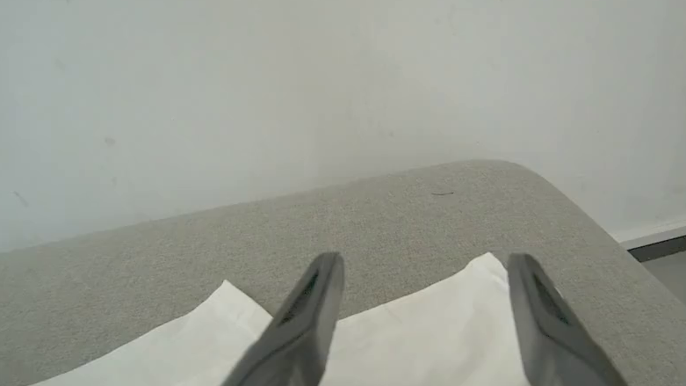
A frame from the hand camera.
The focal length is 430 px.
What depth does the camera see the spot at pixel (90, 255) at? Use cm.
40.6 cm
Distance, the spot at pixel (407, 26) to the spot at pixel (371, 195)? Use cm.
20.8 cm
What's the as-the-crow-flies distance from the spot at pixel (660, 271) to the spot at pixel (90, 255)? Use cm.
83.3 cm
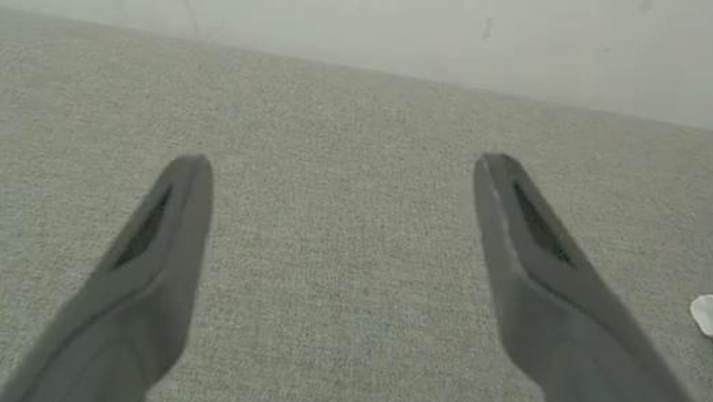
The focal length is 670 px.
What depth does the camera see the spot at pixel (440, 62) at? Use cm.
59.7 cm
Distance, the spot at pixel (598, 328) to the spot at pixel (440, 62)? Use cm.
54.1 cm
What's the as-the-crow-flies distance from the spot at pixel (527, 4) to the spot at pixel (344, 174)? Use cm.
31.5 cm
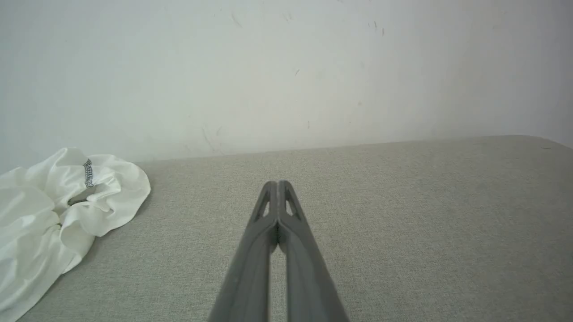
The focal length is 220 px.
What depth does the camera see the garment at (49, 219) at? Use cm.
24.6 cm
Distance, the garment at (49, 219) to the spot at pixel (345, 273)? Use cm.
33.8 cm
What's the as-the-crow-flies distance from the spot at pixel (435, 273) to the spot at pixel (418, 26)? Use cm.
47.3 cm
